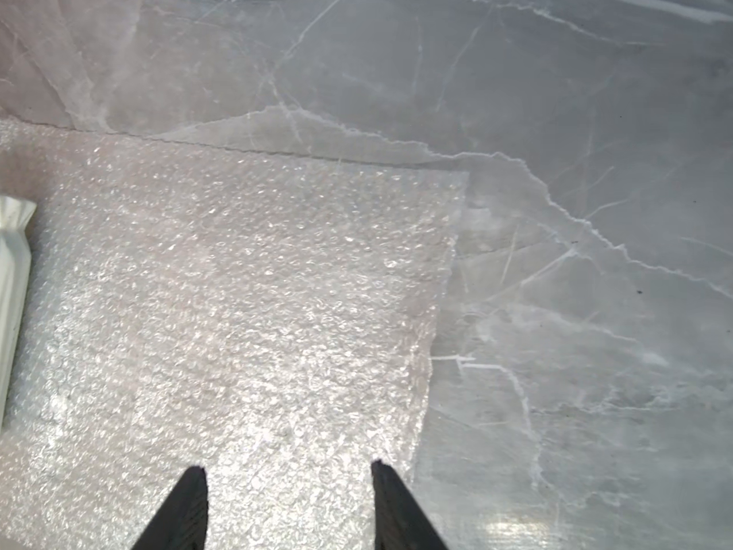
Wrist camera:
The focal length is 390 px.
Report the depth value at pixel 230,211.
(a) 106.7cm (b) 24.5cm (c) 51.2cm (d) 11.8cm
(b)
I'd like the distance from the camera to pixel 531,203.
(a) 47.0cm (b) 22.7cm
(b)
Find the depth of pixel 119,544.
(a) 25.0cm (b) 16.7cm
(a)
